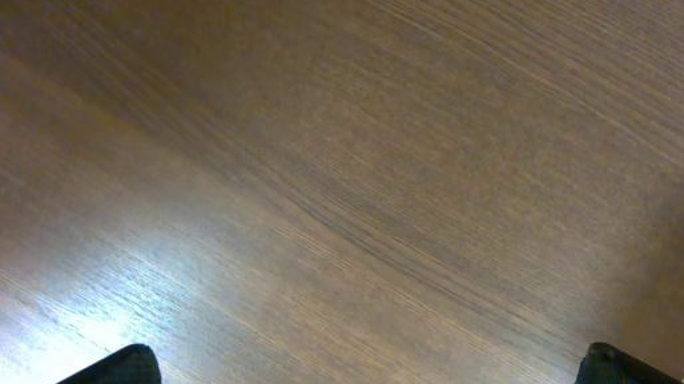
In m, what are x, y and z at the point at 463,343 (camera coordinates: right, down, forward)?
(0.094, 0.117, 0.321)

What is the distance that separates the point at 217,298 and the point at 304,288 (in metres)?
0.08

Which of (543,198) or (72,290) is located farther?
(72,290)

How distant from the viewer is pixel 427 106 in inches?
12.38

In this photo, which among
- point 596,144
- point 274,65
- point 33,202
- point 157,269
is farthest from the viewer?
point 33,202

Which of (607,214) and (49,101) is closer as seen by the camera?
(607,214)

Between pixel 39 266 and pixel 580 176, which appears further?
pixel 39 266

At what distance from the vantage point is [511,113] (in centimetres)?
30.1

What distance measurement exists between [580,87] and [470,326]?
190 millimetres

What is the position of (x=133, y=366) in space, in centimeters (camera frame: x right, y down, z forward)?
(-4.1, 3.5, 8.8)

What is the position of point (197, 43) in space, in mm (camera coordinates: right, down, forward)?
(-113, -117, 354)

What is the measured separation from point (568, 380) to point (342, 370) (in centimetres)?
17.5

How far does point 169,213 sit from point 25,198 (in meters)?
0.14

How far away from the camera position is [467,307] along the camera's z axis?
318 millimetres

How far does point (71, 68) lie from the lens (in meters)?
0.38

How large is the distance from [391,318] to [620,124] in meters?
0.22

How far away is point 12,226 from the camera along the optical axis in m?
0.41

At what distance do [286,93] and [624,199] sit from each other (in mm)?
258

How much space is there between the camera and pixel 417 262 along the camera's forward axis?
0.33 m

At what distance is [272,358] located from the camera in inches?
14.17

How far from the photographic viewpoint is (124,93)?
37.3cm

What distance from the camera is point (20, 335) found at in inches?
16.55

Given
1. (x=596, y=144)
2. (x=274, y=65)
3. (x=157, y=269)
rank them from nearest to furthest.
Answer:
(x=596, y=144), (x=274, y=65), (x=157, y=269)
